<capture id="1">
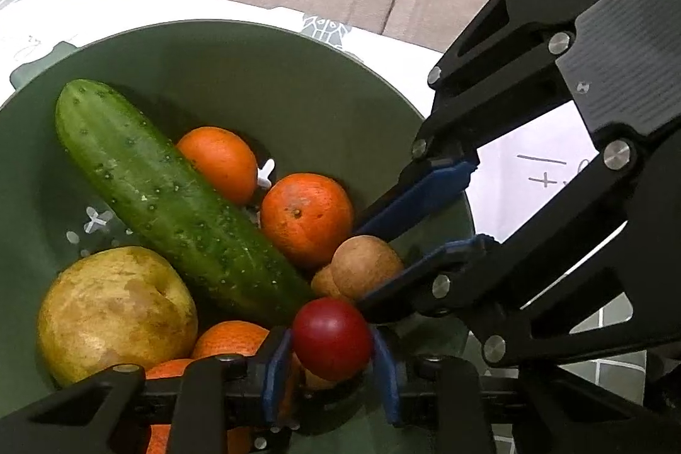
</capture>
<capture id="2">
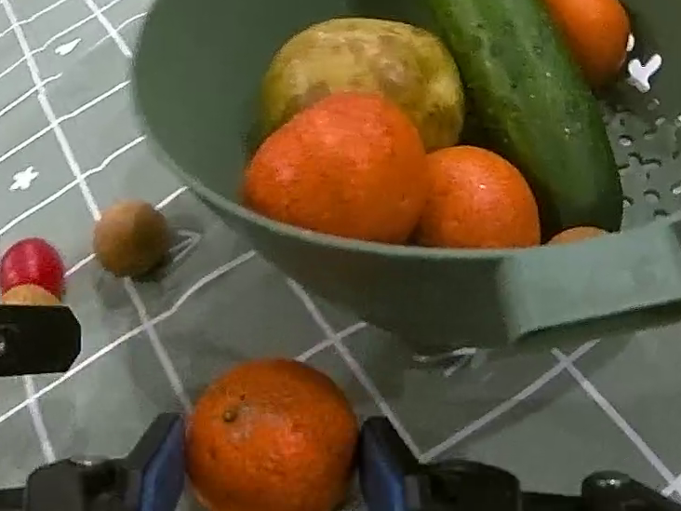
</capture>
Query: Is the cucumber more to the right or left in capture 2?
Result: right
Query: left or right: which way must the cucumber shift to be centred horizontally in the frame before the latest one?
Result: right
